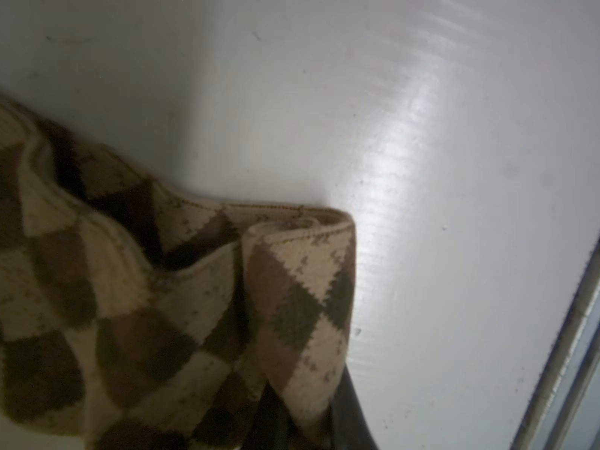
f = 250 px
1. Does the camera see point (x=420, y=327) at a greater distance than point (x=197, y=197)? Yes or no?
yes
2. Give the depth of point (x=481, y=258) relative to the camera. In centimetres, please. Just the number.
10.4
3. What distance is there between point (x=420, y=327) and point (x=503, y=231)? In centimetres, please. Just the number.
5.2
